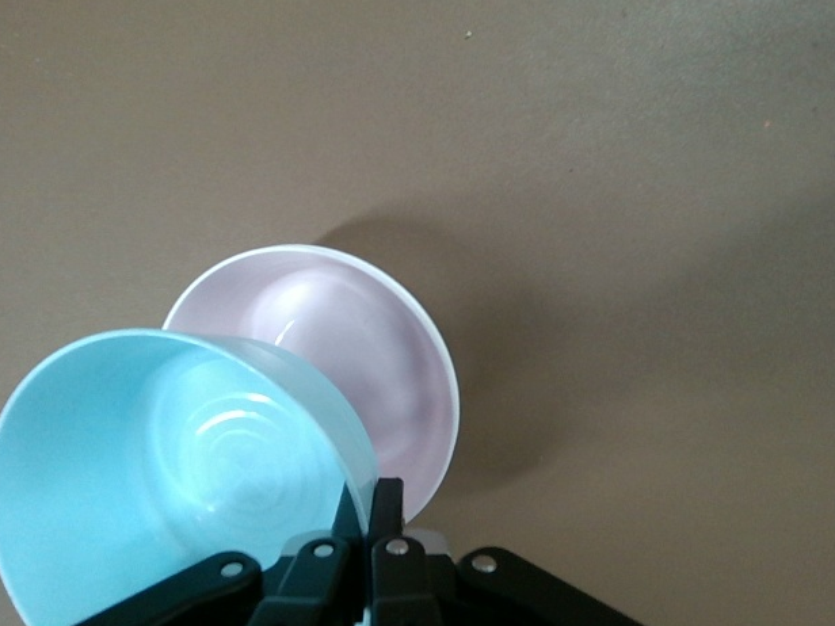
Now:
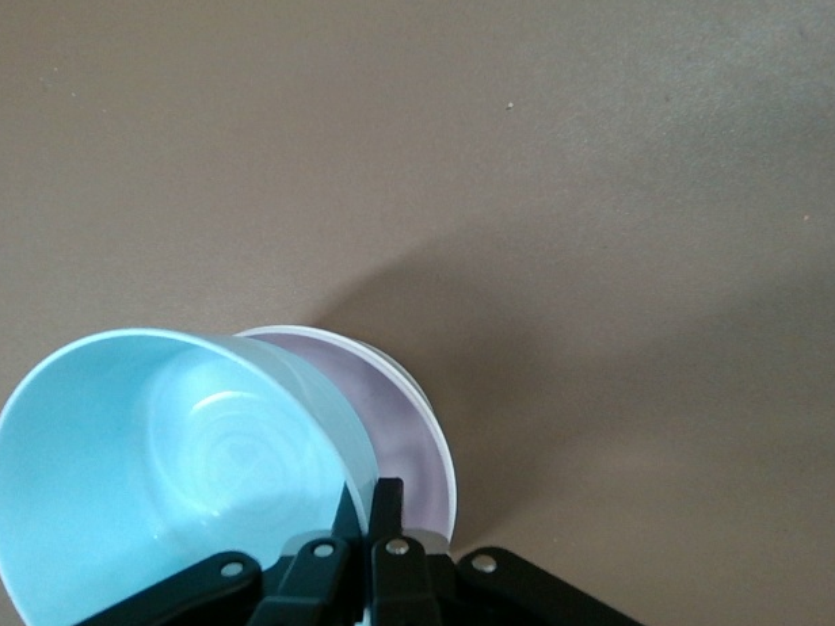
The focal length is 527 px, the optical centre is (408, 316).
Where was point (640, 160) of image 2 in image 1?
[601, 79]
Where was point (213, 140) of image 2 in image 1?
[180, 95]
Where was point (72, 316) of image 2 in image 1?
[65, 282]
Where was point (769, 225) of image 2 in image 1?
[731, 135]
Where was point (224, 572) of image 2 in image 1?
on the gripper
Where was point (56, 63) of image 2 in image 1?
[15, 28]
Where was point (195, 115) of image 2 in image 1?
[160, 72]
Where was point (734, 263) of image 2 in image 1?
[698, 176]
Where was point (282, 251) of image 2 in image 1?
[259, 201]
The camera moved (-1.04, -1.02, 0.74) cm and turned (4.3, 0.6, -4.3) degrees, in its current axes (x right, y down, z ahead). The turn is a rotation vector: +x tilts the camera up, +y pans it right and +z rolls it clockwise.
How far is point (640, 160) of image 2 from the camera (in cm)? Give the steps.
Match in image 1: (601, 79)
Lens distortion: small
With the camera's turn undone = (601, 79) rotated by (-4.3, -0.6, 4.3) degrees = (604, 140)
Disparity in x = 604 − 640 = -36 px
Pixels from centre = 604 − 408 = 196 px
Depth = (focal length × move right − pixels from centre × move ahead) ÷ disparity = (527 × (-1.04) − 196 × 0.74) ÷ (-36) = (-548.08 − 145.04) ÷ (-36) = -693.12 ÷ (-36) = 19.3 cm
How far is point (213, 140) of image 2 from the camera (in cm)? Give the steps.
Match in image 1: (180, 95)
Lens distortion: small
With the camera's turn undone = (180, 95) rotated by (-4.3, -0.6, 4.3) degrees = (196, 123)
Disparity in x = 196 − 213 = -17 px
Pixels from centre = 196 − 408 = -212 px
Depth = (focal length × move right − pixels from centre × move ahead) ÷ disparity = (527 × (-1.04) − (-212) × 0.74) ÷ (-17) = (-548.08 − (-156.88)) ÷ (-17) = -391.2 ÷ (-17) = 23.0 cm
